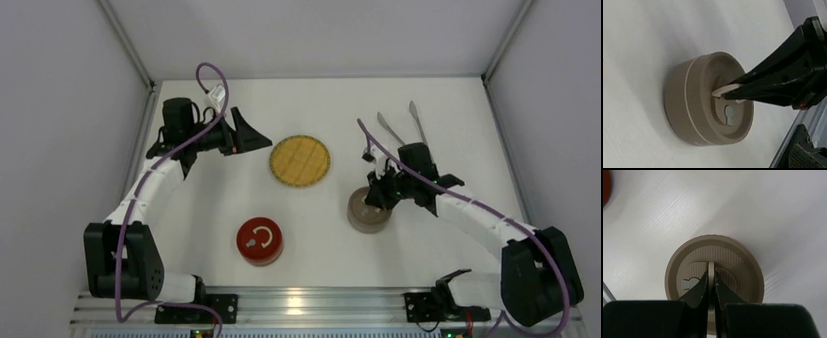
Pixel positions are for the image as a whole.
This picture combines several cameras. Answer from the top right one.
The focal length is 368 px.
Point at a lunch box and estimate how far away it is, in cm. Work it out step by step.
Location: (692, 107)
Endpoints: (694, 58), (719, 145)
Size in the image = sqrt((719 - 694)**2 + (145 - 58)**2) = 91 px
Real size ~ 11.1 cm
Depth = focal length * real size / size in the image = 368 * 11.1 / 91 = 44.9 cm
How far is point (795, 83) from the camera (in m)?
0.399
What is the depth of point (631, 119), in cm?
41.4
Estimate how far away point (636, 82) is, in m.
0.429
